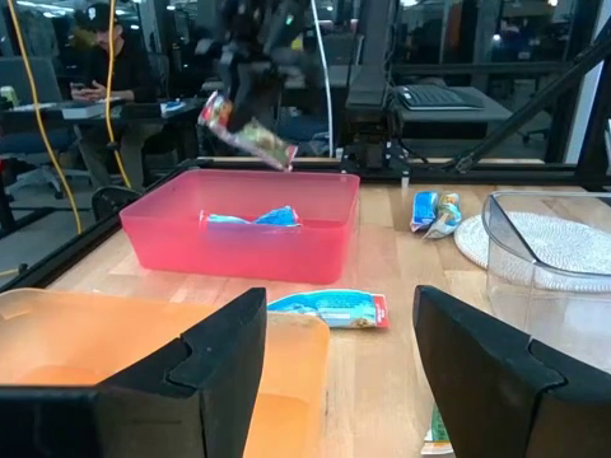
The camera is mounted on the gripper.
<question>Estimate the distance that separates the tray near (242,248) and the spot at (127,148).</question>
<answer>6.4 feet</answer>
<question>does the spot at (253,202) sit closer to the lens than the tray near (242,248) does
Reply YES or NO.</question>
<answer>NO</answer>
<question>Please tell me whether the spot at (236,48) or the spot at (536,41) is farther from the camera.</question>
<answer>The spot at (536,41)</answer>
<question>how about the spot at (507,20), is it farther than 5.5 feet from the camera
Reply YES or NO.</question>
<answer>YES</answer>
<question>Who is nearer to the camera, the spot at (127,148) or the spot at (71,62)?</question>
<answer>The spot at (127,148)</answer>
